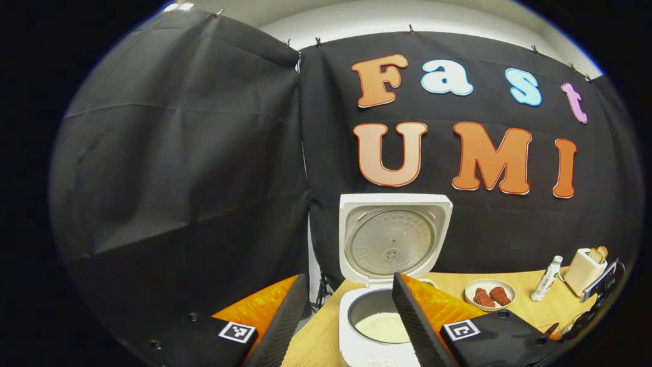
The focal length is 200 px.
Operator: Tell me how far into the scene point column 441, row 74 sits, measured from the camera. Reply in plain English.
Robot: I'd say 0.652 m.
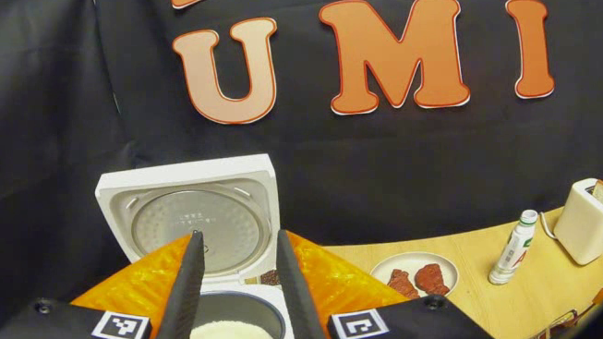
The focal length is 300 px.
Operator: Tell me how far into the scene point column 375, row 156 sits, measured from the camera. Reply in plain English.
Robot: I'd say 0.749 m.
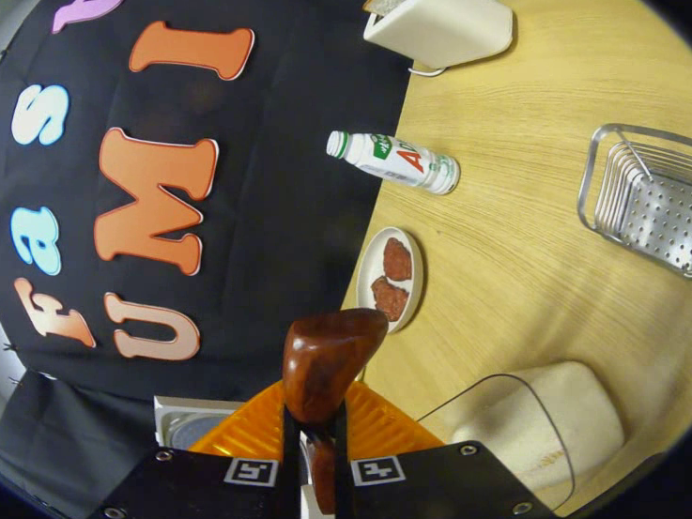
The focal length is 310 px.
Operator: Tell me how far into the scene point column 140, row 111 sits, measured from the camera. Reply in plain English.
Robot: I'd say 0.477 m.
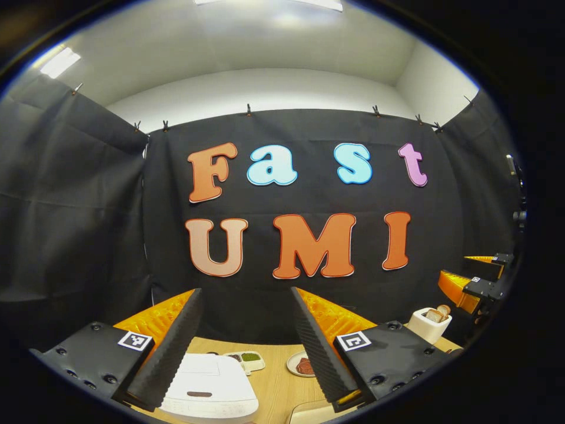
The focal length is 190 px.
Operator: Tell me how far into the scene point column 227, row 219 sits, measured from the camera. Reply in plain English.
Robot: I'd say 0.830 m.
